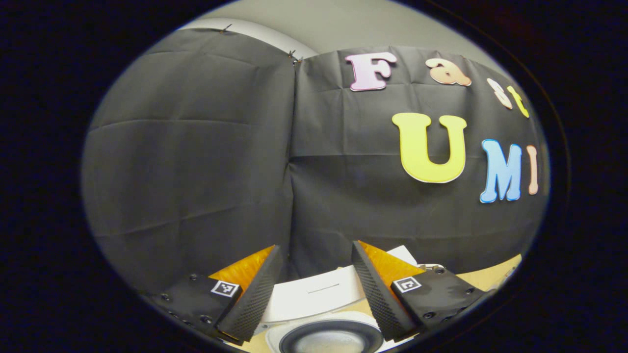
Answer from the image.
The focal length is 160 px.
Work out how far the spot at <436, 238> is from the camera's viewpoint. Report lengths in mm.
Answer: Maybe 467 mm.
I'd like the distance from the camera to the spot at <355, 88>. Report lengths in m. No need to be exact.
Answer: Somewhere near 0.66 m.
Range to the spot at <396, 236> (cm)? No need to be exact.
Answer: Roughly 56 cm.
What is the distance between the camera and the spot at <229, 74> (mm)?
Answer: The camera is 489 mm from the spot at <229, 74>.
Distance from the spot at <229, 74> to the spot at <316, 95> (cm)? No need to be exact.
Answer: Best guess: 49 cm.
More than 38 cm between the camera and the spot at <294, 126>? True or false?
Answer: True.
